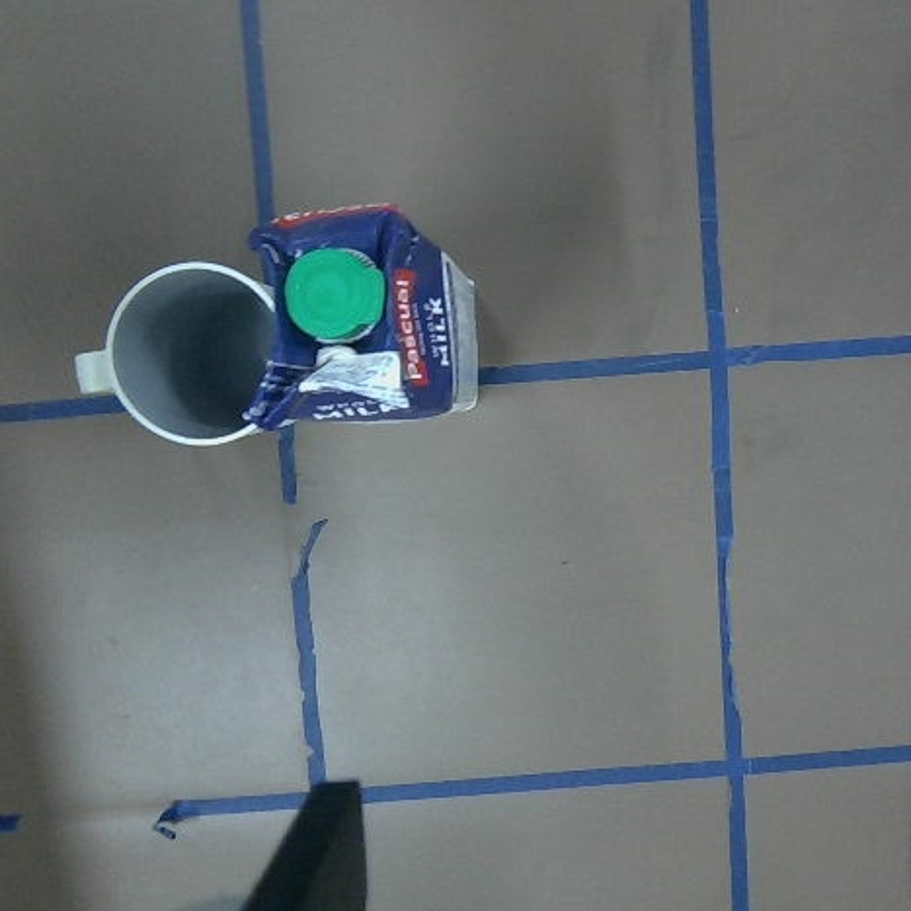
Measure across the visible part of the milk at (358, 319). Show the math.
Real size ≈ 7.6 cm
Endpoints: (352, 210), (364, 422)
Apparent size = √((364 - 352)² + (422 - 210)²) = 212 px
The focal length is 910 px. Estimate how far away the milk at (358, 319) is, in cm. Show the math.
Depth = focal length × real size / apparent size = 910 × 7.6 / 212 = 32.6 cm
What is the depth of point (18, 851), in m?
0.53
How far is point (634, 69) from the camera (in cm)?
49.3
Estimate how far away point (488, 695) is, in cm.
52.8
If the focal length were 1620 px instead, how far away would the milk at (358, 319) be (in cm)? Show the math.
Depth = focal length × real size / apparent size = 1620 × 7.6 / 212 = 58.1 cm
